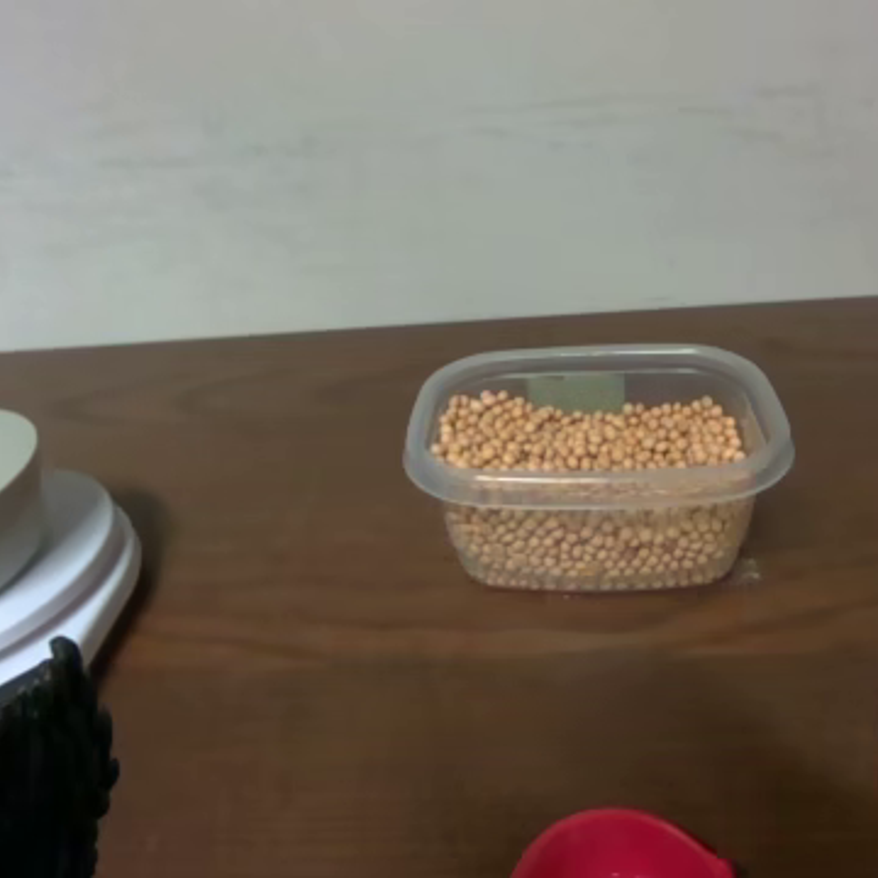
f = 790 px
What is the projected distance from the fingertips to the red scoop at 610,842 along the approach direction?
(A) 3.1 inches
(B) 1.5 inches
(A)
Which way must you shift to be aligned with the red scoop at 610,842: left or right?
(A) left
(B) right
(B)
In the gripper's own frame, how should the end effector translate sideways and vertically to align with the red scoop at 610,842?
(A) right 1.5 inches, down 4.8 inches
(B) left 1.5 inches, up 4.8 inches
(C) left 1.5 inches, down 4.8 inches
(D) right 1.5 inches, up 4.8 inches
(A)
